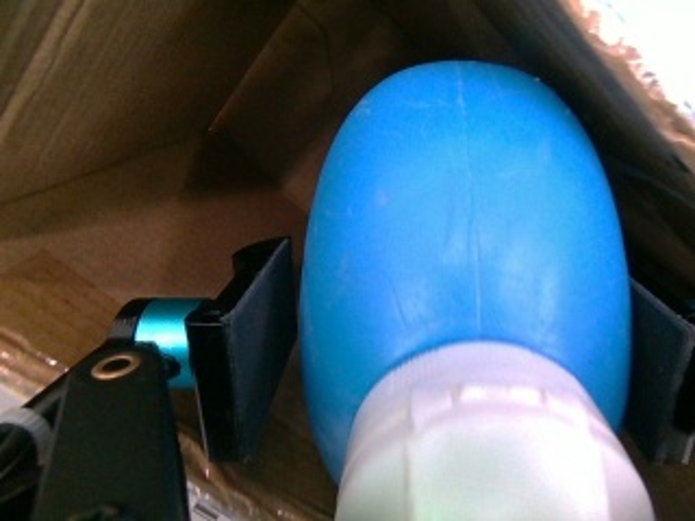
Input: Could you work out the distance between the blue bottle located at 463,250 and the spot at pixel 150,402?
A) 9.3 centimeters B) 4.6 centimeters C) 18.7 centimeters D) 2.3 centimeters
Output: B) 4.6 centimeters
Input: Estimate depth: the blue bottle located at 463,250.
A) 6.8 centimeters B) 4.1 centimeters
Output: A) 6.8 centimeters
Input: How far is the spot at pixel 190,328 to the spot at pixel 111,307?
A) 6.0 centimeters B) 4.0 centimeters
Output: B) 4.0 centimeters
Input: What distance is the spot at pixel 111,307 from the camera at?
A) 5.4 centimeters B) 37.2 centimeters C) 19.5 centimeters D) 10.3 centimeters
Output: D) 10.3 centimeters
